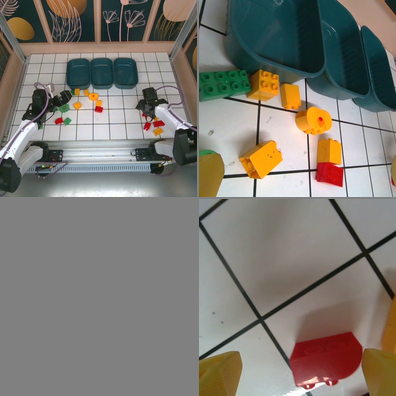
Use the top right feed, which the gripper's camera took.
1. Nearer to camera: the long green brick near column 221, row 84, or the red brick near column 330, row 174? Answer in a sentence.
Between the long green brick near column 221, row 84 and the red brick near column 330, row 174, the one that comes first in depth is the long green brick.
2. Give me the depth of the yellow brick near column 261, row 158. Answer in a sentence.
The yellow brick near column 261, row 158 appears at a camera distance of 0.212 metres.
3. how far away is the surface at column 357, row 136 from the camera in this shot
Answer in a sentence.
Relative to the camera, the surface at column 357, row 136 sits at a depth of 0.417 metres.
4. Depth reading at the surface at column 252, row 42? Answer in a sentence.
Seen from the camera, the surface at column 252, row 42 lies at a depth of 0.290 metres.
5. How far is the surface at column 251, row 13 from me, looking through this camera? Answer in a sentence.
Along the camera's viewing axis, the surface at column 251, row 13 is 0.307 metres out.
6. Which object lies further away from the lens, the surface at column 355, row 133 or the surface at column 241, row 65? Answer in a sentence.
Of the surface at column 355, row 133 and the surface at column 241, row 65, the more remote from the camera is the surface at column 355, row 133.
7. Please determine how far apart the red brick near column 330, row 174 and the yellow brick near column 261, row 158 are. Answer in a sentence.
The real-world distance between the red brick near column 330, row 174 and the yellow brick near column 261, row 158 is approximately 0.141 metres.
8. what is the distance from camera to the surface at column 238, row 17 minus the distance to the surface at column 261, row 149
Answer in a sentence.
With the surface at column 261, row 149 set to zero depth, the surface at column 238, row 17 sits at 0.072 metres.
